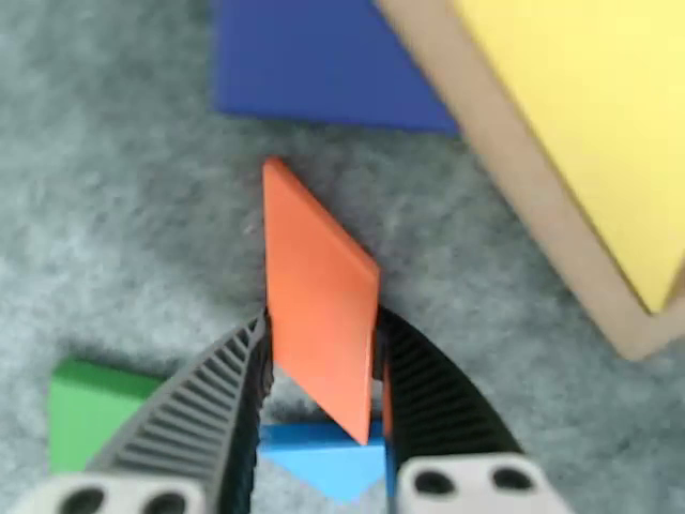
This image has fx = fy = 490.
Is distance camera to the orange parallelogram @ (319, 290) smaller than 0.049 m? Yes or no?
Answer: No.
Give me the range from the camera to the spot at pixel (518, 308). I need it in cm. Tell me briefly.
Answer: Looking through the camera, the spot at pixel (518, 308) is about 12.3 cm away.
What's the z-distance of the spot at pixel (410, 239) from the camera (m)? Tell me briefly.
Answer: From where the picture was taken, the spot at pixel (410, 239) is about 0.112 m away.
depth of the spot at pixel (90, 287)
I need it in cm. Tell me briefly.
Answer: In camera coordinates, the spot at pixel (90, 287) has a depth of 11.6 cm.
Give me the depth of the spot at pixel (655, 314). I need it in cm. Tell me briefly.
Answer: The spot at pixel (655, 314) lies at roughly 11.3 cm from the camera.
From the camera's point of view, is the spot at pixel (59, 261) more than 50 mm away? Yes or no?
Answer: Yes.
